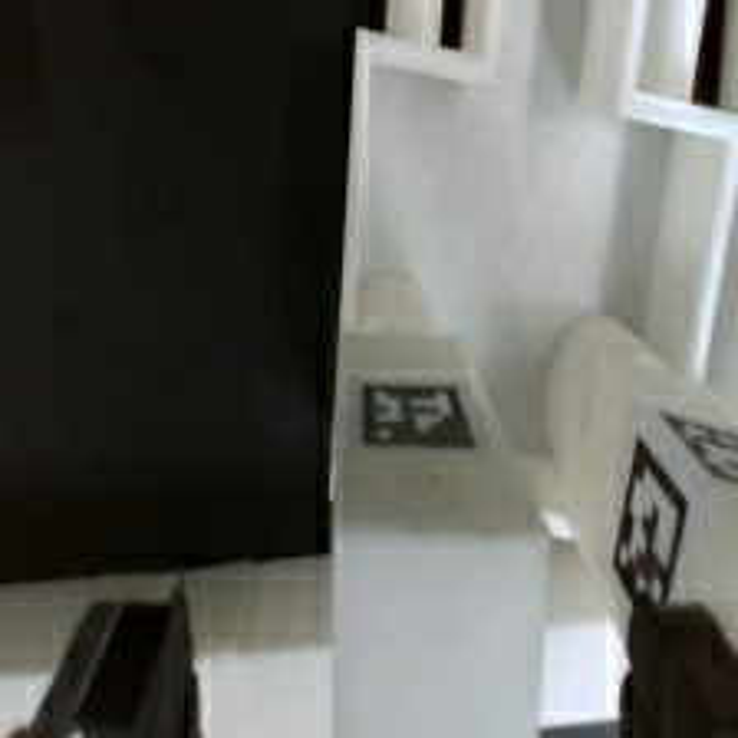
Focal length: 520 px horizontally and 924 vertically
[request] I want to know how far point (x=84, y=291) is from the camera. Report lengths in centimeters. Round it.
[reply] Estimated at 16 cm.
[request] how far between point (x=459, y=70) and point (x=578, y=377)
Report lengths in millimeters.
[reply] Around 63 mm.
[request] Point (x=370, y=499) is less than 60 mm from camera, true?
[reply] no
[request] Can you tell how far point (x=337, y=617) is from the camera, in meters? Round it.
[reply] I'd estimate 0.07 m.
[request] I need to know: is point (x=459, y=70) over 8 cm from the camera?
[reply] yes
